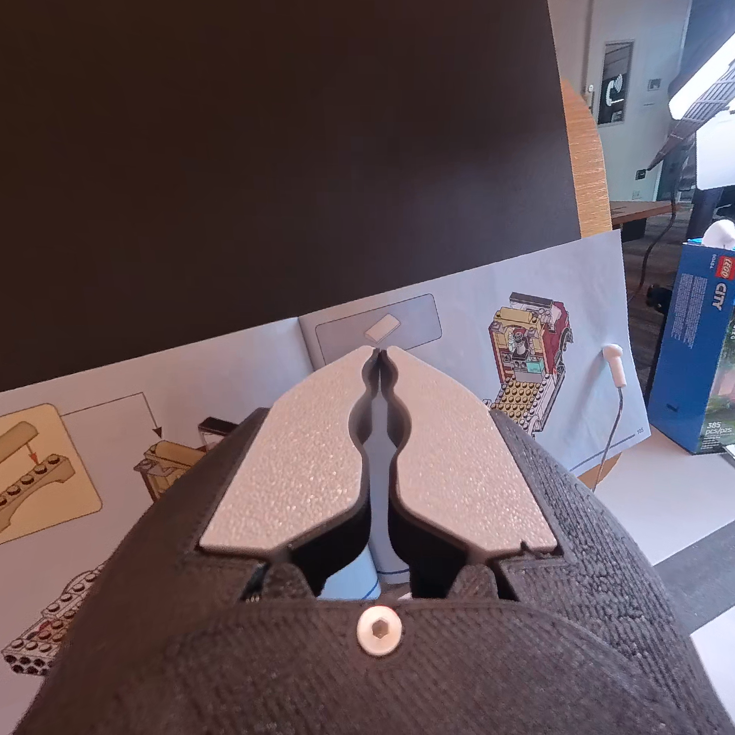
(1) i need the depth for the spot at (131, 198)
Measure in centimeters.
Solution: 13.1
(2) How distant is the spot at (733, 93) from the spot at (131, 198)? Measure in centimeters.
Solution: 40.9
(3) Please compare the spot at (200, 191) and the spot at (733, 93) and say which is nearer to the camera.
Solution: spot at (200, 191)
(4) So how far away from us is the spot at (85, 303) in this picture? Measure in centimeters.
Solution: 12.8
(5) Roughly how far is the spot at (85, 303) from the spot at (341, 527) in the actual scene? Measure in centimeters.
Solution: 11.8
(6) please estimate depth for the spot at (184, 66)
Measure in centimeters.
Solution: 13.3
